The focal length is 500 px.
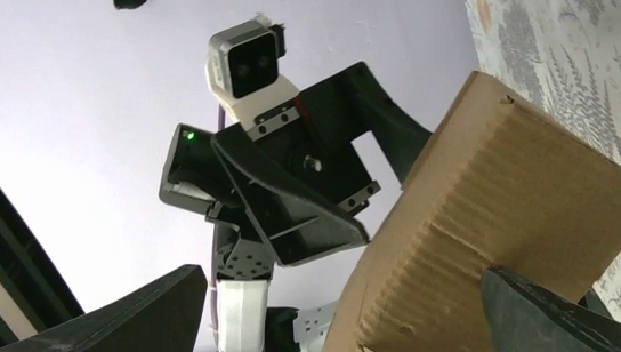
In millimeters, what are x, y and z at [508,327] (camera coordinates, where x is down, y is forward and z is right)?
(39, 120, 51)

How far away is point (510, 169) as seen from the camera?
0.450 ft

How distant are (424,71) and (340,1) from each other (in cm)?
16.9

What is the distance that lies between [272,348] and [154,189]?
444 mm

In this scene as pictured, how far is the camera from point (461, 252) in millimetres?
145

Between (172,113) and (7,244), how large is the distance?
5.644ft

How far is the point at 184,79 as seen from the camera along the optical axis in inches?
33.52

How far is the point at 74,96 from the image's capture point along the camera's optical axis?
891mm

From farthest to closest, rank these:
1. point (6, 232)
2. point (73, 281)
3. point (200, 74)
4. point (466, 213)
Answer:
point (6, 232) → point (73, 281) → point (200, 74) → point (466, 213)

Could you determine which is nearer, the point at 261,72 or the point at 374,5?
the point at 261,72

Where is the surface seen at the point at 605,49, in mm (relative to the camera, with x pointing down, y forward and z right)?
(-69, 261, 161)

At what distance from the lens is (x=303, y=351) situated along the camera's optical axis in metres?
0.611

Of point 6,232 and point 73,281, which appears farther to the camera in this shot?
point 6,232

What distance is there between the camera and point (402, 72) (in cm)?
79.9

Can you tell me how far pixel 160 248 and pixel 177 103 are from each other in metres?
0.306

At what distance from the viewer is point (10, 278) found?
2121 millimetres

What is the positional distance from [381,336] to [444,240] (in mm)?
39

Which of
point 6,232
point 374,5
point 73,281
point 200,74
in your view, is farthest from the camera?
point 6,232

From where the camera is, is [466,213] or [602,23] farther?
[602,23]

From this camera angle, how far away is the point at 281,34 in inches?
14.52

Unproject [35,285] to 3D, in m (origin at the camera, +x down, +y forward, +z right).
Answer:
(0.486, 2.233, -1.212)

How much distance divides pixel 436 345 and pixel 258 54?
0.254 m

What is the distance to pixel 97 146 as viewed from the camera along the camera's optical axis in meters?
0.925
